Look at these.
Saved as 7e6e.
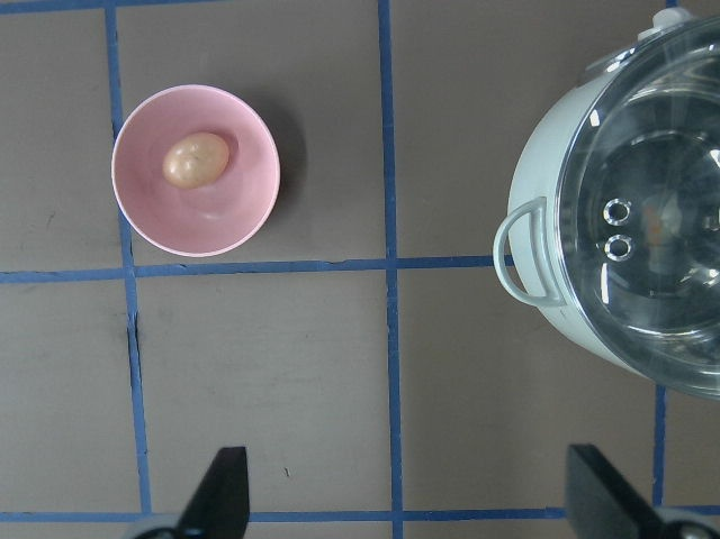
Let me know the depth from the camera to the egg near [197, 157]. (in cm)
approximately 43.8 cm
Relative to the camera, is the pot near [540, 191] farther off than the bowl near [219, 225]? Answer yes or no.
no
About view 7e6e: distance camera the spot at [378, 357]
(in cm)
approximately 47.5 cm
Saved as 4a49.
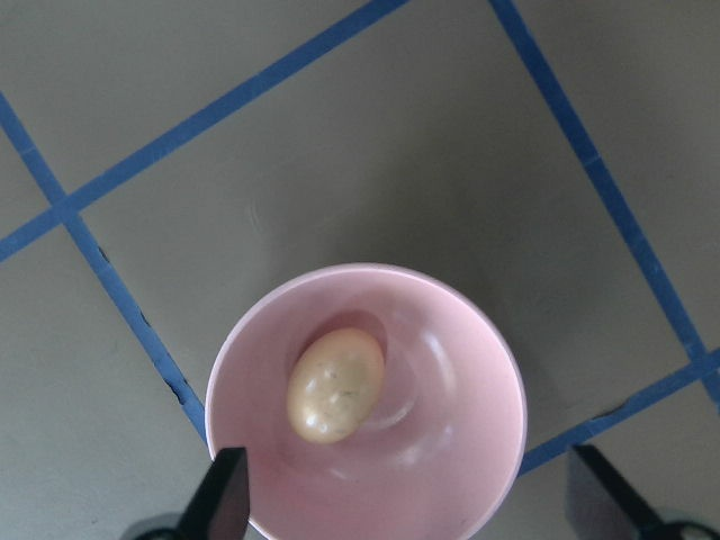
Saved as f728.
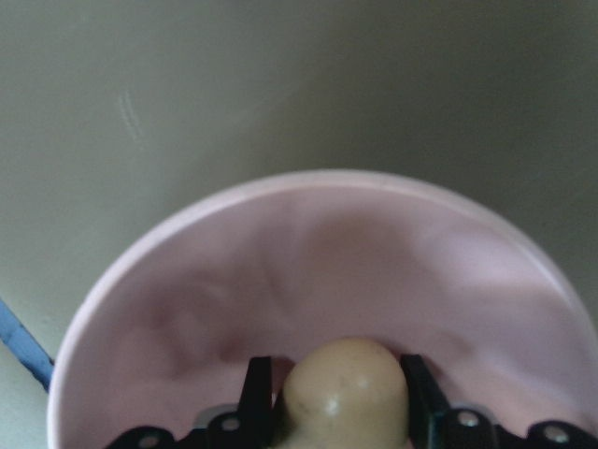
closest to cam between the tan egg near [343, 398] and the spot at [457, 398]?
the tan egg near [343, 398]
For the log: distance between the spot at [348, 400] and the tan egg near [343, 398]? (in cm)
approximately 0.2 cm
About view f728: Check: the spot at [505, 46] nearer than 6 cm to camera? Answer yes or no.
no
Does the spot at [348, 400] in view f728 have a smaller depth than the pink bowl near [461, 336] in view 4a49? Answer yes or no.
yes
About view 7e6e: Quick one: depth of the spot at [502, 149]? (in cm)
approximately 45.4 cm
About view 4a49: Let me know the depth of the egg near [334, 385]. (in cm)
approximately 24.4 cm
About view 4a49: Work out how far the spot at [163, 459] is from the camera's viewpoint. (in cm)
approximately 28.0 cm
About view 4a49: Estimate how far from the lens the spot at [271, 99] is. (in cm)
approximately 25.8 cm
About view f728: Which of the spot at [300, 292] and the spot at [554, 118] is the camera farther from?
the spot at [300, 292]
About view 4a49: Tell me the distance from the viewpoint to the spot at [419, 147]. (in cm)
approximately 25.8 cm
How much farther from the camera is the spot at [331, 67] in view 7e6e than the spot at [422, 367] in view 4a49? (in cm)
19.1 cm
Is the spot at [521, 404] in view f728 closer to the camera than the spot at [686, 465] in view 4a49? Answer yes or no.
yes
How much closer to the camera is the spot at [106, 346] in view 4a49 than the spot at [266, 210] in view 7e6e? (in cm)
14.4 cm
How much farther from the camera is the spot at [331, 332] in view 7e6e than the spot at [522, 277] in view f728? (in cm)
29.8 cm
